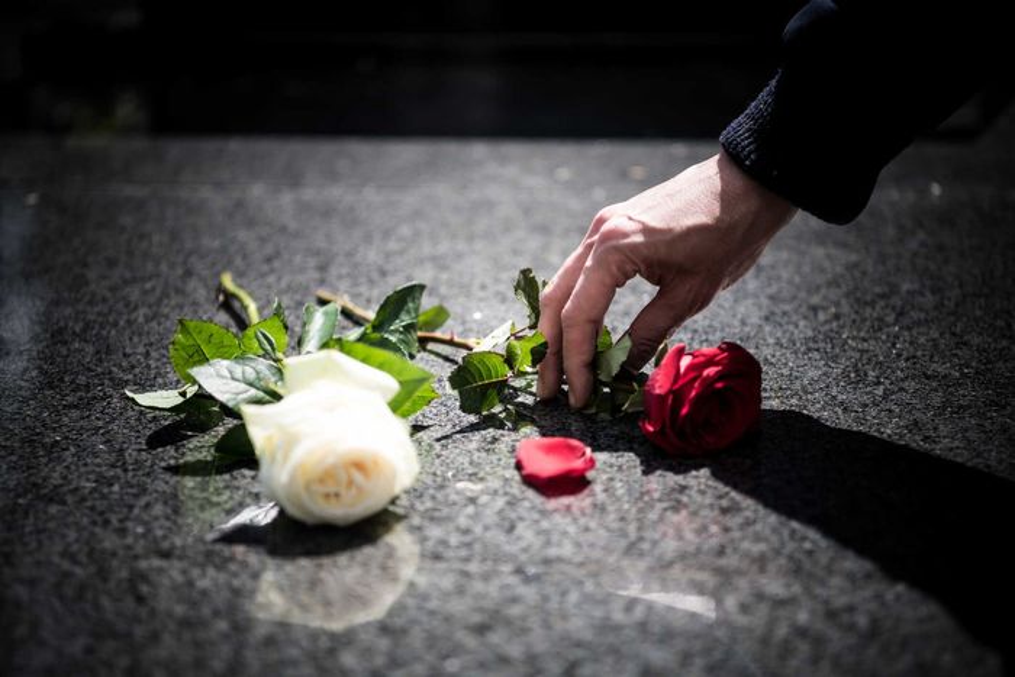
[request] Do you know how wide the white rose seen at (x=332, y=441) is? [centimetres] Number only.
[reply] 6.5
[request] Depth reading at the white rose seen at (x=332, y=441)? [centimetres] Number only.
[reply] 54.9
